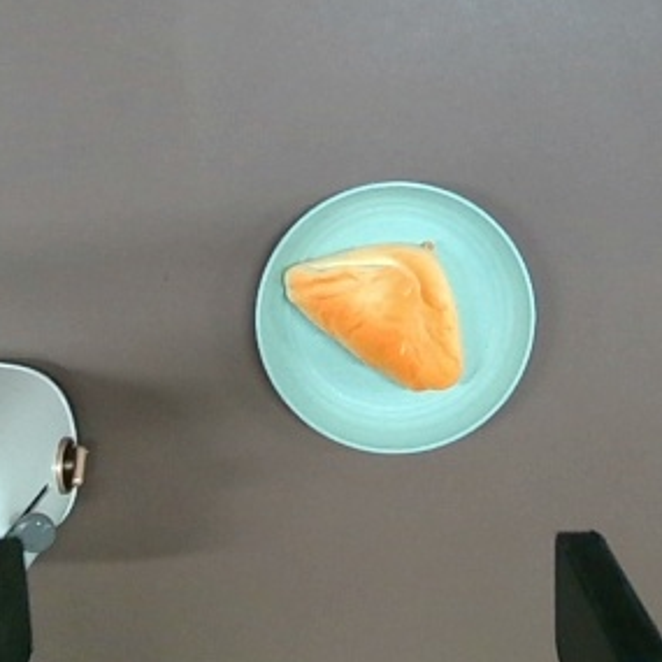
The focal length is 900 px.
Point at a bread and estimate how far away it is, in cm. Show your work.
Location: (379, 298)
Endpoints: (359, 250), (390, 376)
Size in the image = √((390 - 359)² + (376 - 250)²) = 130 px
Physical size ≈ 9.2 cm
Depth = focal length · physical size / size in the image = 900 · 9.2 / 130 = 63.7 cm
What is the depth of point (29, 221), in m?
0.652
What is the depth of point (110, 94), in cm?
63.9
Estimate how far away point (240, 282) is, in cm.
65.9
